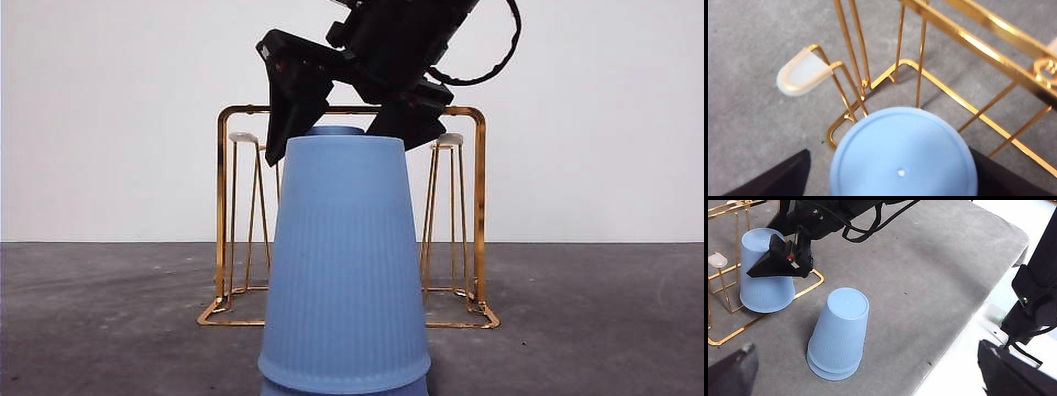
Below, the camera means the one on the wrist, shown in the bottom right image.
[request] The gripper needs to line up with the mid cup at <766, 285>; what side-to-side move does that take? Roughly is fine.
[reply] 15 centimetres left, approximately.
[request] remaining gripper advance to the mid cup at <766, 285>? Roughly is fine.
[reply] Around 32 centimetres forward.
